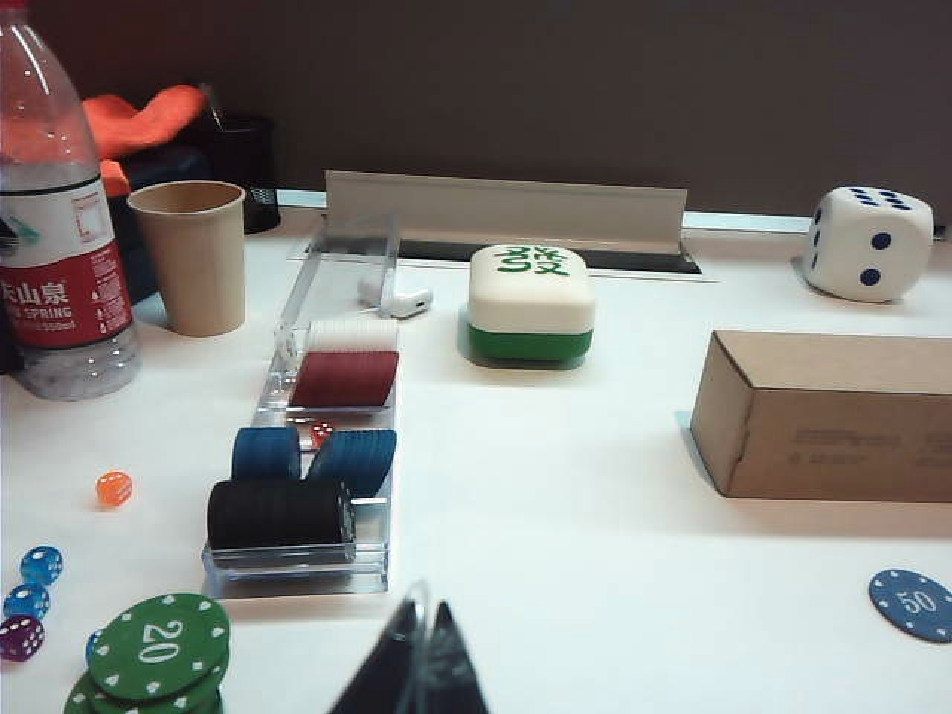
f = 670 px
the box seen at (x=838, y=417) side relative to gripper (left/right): Right
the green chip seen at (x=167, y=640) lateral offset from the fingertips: Left 9 cm
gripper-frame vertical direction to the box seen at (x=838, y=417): Down
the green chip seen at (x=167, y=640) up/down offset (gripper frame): Down 9 cm
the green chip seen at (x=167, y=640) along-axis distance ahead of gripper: 7 cm
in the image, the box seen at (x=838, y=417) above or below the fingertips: Above
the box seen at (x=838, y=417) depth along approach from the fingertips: 21 cm
